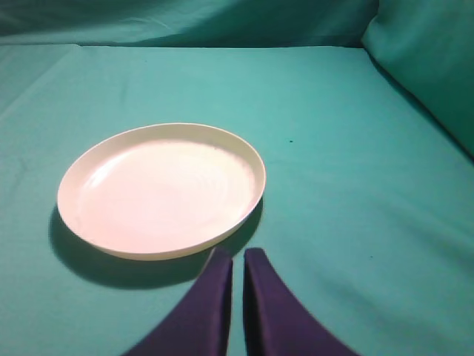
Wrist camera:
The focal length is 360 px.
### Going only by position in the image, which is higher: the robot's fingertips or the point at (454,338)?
The robot's fingertips are higher in the image.

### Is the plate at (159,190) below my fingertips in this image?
No.

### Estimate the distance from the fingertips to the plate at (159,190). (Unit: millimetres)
I estimate 240 millimetres.

